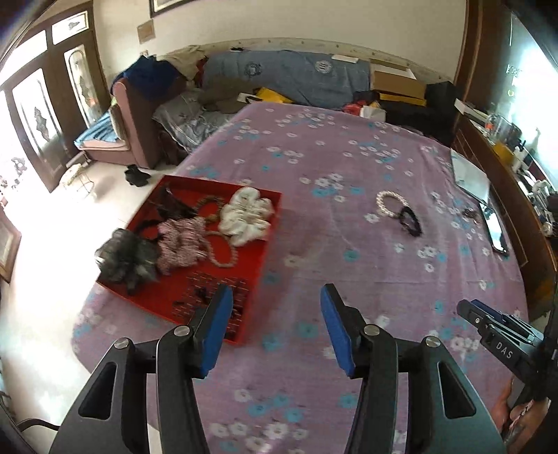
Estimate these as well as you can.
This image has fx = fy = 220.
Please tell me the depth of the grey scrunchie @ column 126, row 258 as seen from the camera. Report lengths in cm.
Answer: About 24 centimeters.
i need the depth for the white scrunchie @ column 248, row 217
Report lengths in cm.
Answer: About 32 centimeters.
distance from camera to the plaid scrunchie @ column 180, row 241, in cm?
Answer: About 29 centimeters.
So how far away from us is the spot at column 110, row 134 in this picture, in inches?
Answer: About 59 inches.
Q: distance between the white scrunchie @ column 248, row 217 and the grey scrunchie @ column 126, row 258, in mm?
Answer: About 193 millimeters.
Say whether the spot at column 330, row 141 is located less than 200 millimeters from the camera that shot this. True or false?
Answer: False.
